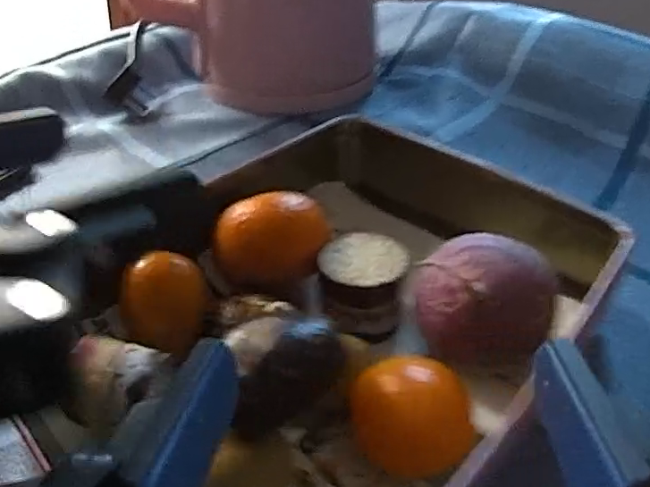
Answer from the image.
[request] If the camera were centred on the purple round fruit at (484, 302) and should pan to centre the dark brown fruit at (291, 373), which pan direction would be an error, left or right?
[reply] right
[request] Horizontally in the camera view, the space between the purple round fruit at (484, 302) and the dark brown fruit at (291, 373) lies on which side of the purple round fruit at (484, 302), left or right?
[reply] left
